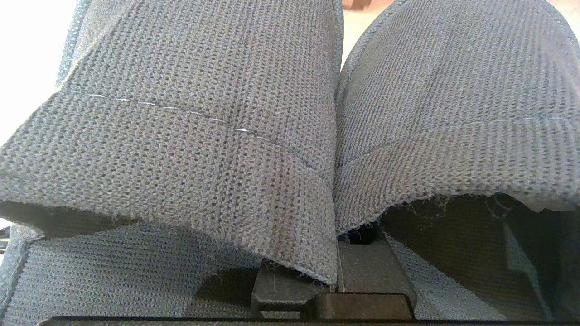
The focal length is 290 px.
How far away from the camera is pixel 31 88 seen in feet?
1.938

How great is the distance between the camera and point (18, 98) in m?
0.587

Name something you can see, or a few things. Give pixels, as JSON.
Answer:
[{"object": "slippers", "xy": [290, 135]}]

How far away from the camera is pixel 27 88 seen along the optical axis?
0.590m
